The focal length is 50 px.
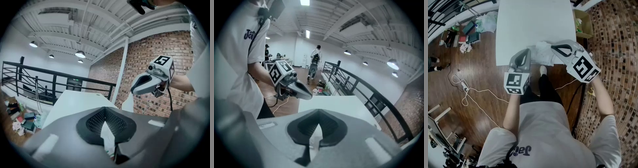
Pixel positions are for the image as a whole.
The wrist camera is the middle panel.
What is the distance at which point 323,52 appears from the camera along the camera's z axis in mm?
4060

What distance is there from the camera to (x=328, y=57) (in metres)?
4.351

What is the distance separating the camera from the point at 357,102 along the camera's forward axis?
56.4cm

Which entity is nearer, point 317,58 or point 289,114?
point 289,114

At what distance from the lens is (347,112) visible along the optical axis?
1.334 ft

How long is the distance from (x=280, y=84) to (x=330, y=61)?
16.620 feet

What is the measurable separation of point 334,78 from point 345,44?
124.63 inches

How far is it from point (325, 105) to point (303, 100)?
21.5 cm

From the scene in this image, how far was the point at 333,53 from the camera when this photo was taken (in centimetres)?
418.1

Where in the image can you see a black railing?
(352,82)

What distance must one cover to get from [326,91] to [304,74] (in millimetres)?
1855

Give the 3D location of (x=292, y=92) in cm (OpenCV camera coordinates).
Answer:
(-10.8, 3.4, 18.1)

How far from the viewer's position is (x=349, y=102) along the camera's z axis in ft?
1.784

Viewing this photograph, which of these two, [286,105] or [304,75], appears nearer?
[286,105]

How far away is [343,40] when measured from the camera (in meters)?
3.070

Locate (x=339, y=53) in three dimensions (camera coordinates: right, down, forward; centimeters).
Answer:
(195.6, -305.9, 420.7)

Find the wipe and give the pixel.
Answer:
(316, 135)

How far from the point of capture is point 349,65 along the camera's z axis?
16.154 feet
